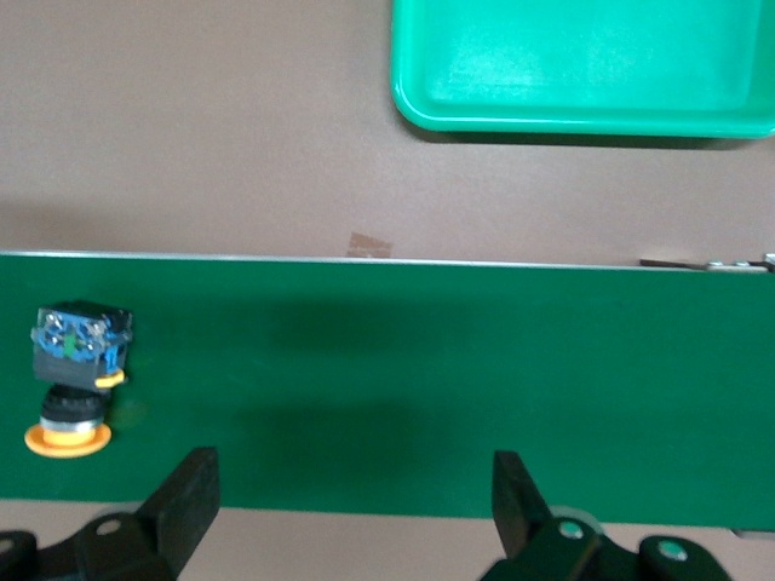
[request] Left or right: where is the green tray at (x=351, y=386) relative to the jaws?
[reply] Left.
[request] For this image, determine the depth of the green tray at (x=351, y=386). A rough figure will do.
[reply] 26 cm.
